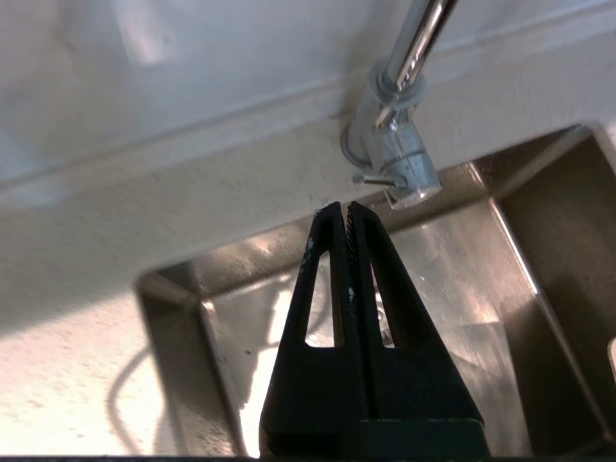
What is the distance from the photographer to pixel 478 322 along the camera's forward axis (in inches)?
22.62

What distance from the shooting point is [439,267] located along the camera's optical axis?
593 mm

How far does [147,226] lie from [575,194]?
1.498 ft

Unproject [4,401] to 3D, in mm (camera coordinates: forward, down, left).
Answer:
(290, 119, 213)

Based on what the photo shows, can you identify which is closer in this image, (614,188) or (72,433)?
(72,433)

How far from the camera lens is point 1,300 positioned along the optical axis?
31.4cm

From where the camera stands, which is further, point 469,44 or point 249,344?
point 249,344

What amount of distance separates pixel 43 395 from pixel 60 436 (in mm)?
32

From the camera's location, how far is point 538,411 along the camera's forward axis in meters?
0.549

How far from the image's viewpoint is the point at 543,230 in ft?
1.719

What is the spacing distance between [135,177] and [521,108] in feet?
1.331

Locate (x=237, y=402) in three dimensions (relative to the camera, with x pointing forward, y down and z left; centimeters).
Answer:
(53.6, 22.1, 9.0)

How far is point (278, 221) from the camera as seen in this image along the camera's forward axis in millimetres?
397

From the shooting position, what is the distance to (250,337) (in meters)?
0.560

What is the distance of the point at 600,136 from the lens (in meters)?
0.439

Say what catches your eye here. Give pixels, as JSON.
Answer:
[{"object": "thin chrome side lever", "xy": [377, 178]}]

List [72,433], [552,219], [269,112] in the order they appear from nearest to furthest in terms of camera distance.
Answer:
[72,433]
[269,112]
[552,219]

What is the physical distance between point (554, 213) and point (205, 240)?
41.1 cm
